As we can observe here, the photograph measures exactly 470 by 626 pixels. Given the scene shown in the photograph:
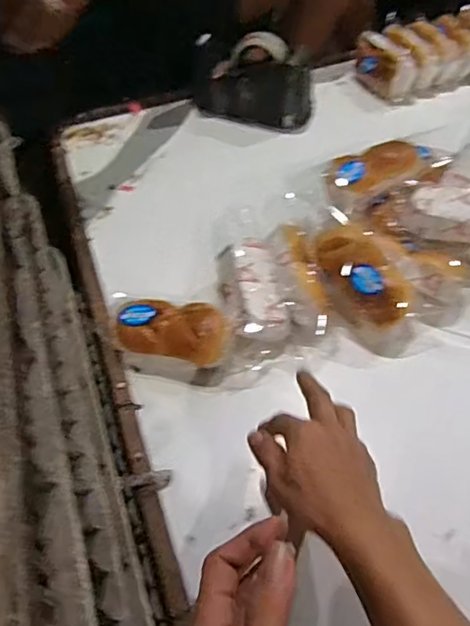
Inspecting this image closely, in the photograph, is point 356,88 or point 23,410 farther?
point 356,88

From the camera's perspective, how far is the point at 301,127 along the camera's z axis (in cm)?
91.3

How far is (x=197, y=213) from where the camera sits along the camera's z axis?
0.760 meters

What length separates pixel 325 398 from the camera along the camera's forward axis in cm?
45.3

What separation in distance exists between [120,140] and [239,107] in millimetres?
210

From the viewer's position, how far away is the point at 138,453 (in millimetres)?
548

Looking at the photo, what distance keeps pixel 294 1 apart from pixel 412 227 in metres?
0.653

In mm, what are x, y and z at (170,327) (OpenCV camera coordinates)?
(-69, 17, 605)

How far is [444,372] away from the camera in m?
0.591

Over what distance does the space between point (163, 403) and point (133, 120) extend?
0.585 meters

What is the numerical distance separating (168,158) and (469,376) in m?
0.570

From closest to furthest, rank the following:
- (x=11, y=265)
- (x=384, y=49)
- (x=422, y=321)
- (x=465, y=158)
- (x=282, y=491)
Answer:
(x=282, y=491) → (x=11, y=265) → (x=422, y=321) → (x=465, y=158) → (x=384, y=49)

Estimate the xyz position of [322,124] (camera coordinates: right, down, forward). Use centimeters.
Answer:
(14.9, -31.4, 91.0)

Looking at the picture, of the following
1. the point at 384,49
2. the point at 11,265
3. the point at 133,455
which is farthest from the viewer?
the point at 384,49

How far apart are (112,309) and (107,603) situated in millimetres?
362

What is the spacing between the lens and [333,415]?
1.431 feet

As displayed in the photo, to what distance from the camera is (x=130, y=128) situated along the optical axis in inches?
37.66

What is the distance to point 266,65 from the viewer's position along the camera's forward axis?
87.7 centimetres

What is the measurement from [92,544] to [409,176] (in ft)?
1.919

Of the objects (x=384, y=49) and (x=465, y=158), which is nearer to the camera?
(x=465, y=158)

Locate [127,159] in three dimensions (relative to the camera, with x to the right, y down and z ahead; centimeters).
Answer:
(-17.1, -24.9, 90.5)

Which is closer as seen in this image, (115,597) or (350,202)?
(115,597)

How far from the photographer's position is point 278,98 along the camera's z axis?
89.0cm
